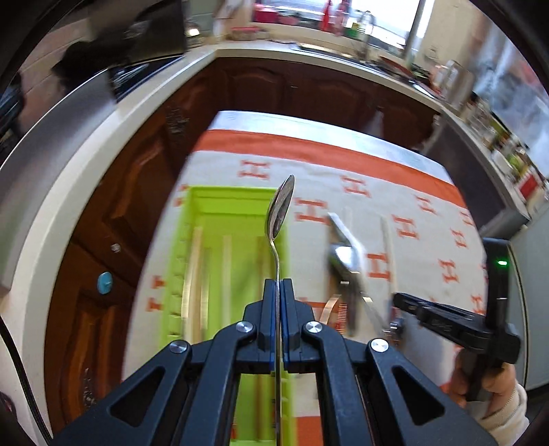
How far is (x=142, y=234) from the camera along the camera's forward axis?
0.407 metres

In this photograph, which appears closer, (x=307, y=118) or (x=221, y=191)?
(x=221, y=191)

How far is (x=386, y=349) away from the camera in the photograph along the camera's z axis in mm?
61

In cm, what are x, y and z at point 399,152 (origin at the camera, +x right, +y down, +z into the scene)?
(33.6, -21.4, 46.0)

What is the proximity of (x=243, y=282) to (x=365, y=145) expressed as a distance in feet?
1.387

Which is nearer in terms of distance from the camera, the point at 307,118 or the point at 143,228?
the point at 143,228

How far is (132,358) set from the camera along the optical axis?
169 millimetres

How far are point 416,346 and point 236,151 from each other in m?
0.426

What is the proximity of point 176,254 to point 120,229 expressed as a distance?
0.221 meters

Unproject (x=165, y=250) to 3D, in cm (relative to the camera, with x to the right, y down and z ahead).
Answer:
(-13.7, 2.2, 24.5)

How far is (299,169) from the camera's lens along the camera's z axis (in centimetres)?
34.9

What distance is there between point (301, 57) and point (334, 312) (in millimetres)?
864

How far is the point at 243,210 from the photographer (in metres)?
0.276

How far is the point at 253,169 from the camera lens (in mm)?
335

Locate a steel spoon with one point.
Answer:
[282,209]

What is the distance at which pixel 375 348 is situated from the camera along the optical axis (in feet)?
0.210

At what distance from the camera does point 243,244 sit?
0.855 feet

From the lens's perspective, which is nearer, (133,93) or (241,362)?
(241,362)
